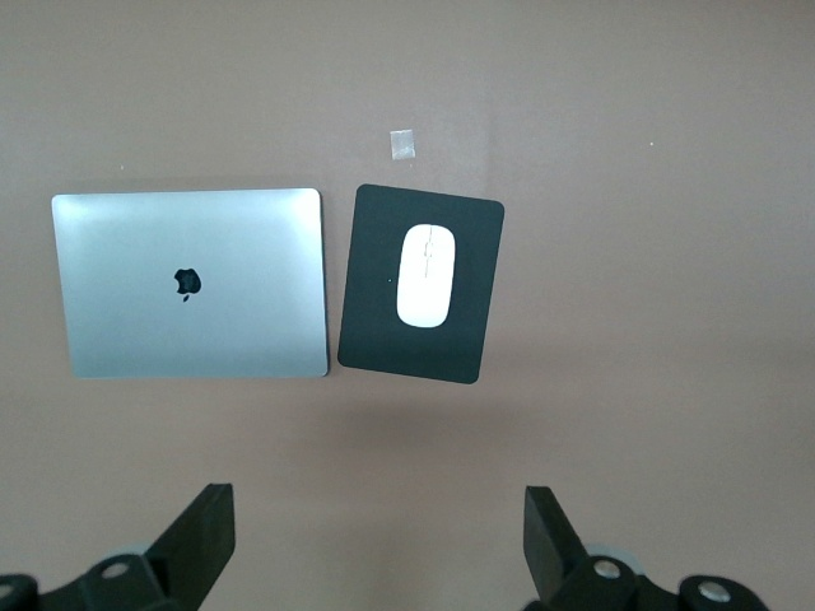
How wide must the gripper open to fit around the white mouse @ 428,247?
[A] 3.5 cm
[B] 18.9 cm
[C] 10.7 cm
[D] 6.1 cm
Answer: [D]
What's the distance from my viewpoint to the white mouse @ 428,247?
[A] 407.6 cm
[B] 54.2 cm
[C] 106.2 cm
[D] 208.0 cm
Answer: [B]
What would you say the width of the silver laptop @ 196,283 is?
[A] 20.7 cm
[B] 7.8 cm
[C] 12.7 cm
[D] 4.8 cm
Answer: [A]
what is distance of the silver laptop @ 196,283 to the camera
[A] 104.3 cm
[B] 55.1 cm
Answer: [B]
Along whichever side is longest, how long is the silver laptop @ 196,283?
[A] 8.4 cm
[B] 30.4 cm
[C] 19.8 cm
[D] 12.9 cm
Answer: [B]
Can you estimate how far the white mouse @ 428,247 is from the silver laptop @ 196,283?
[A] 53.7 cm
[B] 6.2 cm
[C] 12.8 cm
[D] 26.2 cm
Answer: [D]
